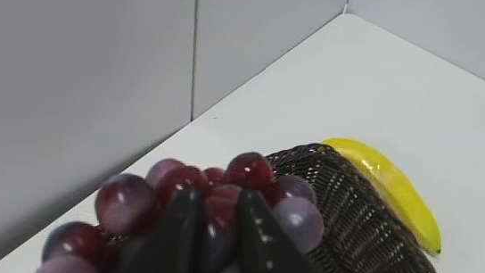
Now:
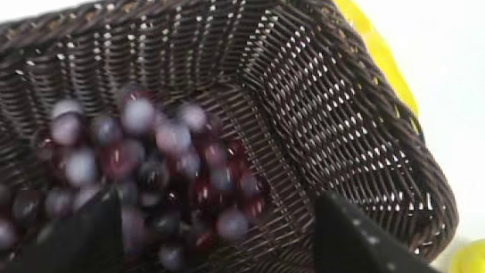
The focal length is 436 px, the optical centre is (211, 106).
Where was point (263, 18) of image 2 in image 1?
[308, 173]
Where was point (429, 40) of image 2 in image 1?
[451, 173]
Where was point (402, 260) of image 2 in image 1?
on the gripper
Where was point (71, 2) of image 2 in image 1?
hidden
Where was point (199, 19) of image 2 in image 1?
hidden
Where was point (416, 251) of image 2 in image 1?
out of view
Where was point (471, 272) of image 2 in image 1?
out of view
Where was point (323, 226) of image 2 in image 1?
on the gripper
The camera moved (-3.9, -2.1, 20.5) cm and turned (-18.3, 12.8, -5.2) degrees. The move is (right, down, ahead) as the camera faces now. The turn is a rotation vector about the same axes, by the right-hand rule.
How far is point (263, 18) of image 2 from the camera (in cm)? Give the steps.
In image 1: (308, 173)
Lens distortion: small
With the camera's turn undone = (308, 173) rotated by (18.3, -12.8, 5.2) degrees = (208, 36)
Parallax in x = 208 − 263 = -55 px
Pixels from centre = 208 − 211 = -3 px
Depth = (focal length × move right − pixels from centre × move ahead) ÷ parallax = (436 × (-3.9) − (-3) × 20.5) ÷ (-55) = (-1700.4 − (-61.5)) ÷ (-55) = -1638.9 ÷ (-55) = 29.8 cm
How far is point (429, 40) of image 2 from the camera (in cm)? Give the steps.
In image 1: (451, 173)
Lens distortion: small
With the camera's turn undone = (451, 173) rotated by (18.3, -12.8, 5.2) degrees = (335, 48)
Parallax in x = 335 − 429 = -94 px
Pixels from centre = 335 − 211 = 124 px
Depth = (focal length × move right − pixels from centre × move ahead) ÷ parallax = (436 × (-3.9) − 124 × 20.5) ÷ (-94) = (-1700.4 − 2542) ÷ (-94) = -4242.4 ÷ (-94) = 45.1 cm
